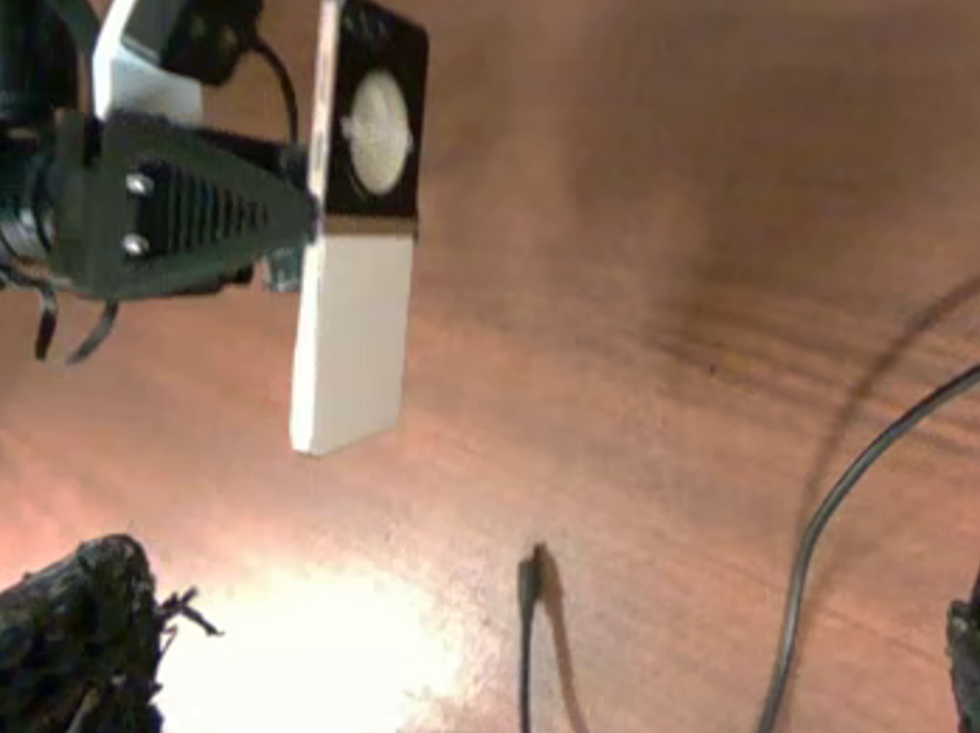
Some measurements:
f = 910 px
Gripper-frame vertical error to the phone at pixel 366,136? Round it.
Down by 3 cm
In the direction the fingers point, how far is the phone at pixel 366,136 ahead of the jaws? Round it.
25 cm
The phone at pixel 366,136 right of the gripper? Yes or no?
No
